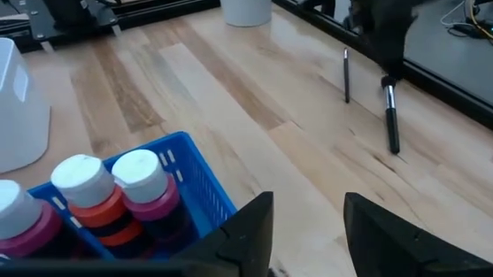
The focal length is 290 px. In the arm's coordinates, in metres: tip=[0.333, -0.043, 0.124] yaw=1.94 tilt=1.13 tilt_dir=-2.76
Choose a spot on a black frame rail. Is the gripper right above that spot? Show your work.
Black frame rail: pixel (459, 91)
Going straight down, the gripper lands: below the picture
Offset right in the picture ~ 0.213 m
Offset up in the picture ~ 0.254 m
Picture right, in the arm's axes = (cos(yaw), sin(yaw)) = (cos(1.94), sin(1.94)) = (-0.361, 0.933)
Picture up, in the arm's axes = (-sin(yaw), cos(yaw)) = (-0.933, -0.361)
Move = offset right * picture right + offset up * picture up = 0.213 * (-0.361, 0.933) + 0.254 * (-0.933, -0.361) = (-0.314, 0.107) m
Goal = tip + move = (0.333, -0.043) + (-0.314, 0.107) = (0.019, 0.064) m
Distance to move = sqrt((-0.314)**2 + 0.107**2) = 0.332 m
Lined up (within 0.02 m)? 0.332 >= 0.02, so no
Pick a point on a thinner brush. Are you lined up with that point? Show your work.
Thinner brush: pixel (346, 73)
Going straight down, the gripper lands: below the picture
Offset right in the picture ~ 0.077 m
Offset up in the picture ~ 0.316 m
Picture right, in the arm's axes = (cos(yaw), sin(yaw)) = (cos(1.94), sin(1.94)) = (-0.361, 0.933)
Picture up, in the arm's axes = (-sin(yaw), cos(yaw)) = (-0.933, -0.361)
Move = offset right * picture right + offset up * picture up = 0.077 * (-0.361, 0.933) + 0.316 * (-0.933, -0.361) = (-0.323, -0.042) m
Goal = tip + move = (0.333, -0.043) + (-0.323, -0.042) = (0.010, -0.085) m
Distance to move = sqrt((-0.323)**2 + (-0.042)**2) = 0.326 m
Lined up (within 0.02 m)? 0.326 >= 0.02, so no
